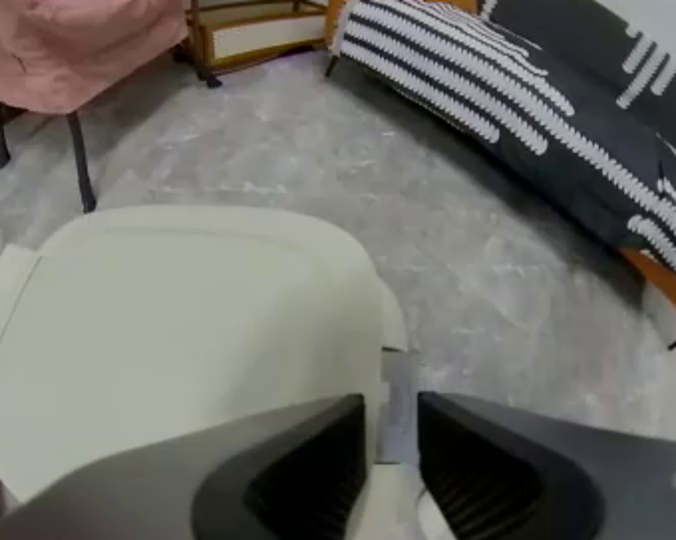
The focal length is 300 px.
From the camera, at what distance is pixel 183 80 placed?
3.086 ft

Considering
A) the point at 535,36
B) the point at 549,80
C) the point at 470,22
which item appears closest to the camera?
the point at 549,80

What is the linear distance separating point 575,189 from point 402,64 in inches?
23.48

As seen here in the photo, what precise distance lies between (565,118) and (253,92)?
3.185 ft

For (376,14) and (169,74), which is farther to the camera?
(169,74)

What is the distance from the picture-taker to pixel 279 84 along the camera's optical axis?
0.998m

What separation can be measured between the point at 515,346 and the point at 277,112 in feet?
3.210

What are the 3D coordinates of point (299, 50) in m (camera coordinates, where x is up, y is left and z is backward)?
(0.954, 0.194, -1.135)

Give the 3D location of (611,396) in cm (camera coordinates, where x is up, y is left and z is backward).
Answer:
(-35.8, -72.4, -58.4)

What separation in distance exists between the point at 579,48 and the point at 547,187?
683 mm

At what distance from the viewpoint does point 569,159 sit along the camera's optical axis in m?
0.578

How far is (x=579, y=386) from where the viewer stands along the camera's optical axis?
592 mm

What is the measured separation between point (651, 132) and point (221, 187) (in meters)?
1.338

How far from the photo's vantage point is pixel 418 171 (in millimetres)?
869

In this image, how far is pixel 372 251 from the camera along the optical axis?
2.294 feet

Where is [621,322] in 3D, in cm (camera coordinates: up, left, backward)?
(-18.2, -88.9, -70.2)

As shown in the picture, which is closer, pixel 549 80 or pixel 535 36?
pixel 549 80

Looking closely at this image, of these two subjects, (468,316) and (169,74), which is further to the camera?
(169,74)

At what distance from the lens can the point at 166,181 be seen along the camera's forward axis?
71.1cm

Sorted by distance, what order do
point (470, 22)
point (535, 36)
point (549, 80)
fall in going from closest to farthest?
1. point (549, 80)
2. point (470, 22)
3. point (535, 36)

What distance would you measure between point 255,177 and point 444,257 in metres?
0.527

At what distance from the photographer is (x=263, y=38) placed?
961 mm

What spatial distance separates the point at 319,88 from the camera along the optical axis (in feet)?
3.350
